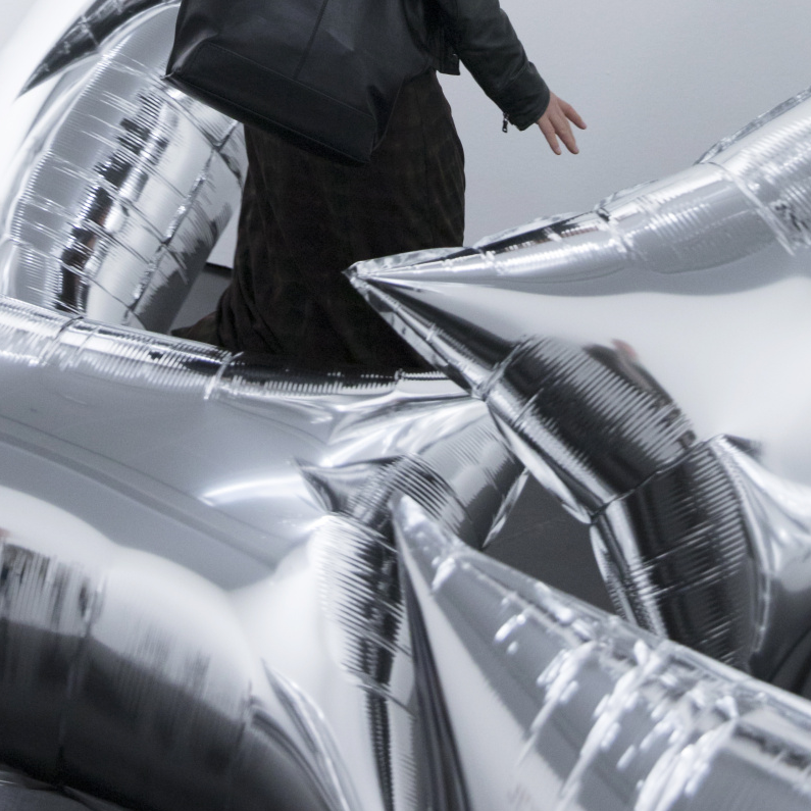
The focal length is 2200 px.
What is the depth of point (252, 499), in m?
3.305
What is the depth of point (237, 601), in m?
3.247
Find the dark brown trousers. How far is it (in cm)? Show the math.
Location: (337, 237)
Opposite edges: (242, 351), (448, 106)
Apparent size = √((448 - 242)² + (351 - 106)²) = 320 px
True size ≈ 66.5 cm
Depth = focal length × true size / apparent size = 2200 × 66.5 / 320 = 457.2 cm
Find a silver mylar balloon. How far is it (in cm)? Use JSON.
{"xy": [83, 155], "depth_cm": 438.0}
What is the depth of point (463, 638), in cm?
275.4
